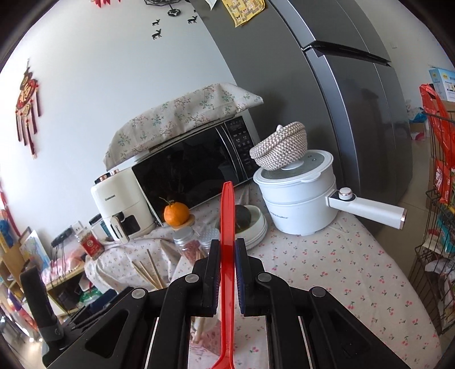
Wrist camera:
The red spoon at pixel (x=226, y=237) is fixed. To meet it, should the microwave at pixel (x=188, y=168) go farther from the camera or closer to the camera? Reply with one of those two words. closer
Is the microwave at pixel (x=188, y=168) less wide than 140 mm? True or false? False
To reach the microwave at pixel (x=188, y=168) in this image, which way should the red spoon at pixel (x=226, y=237) go vertically? up
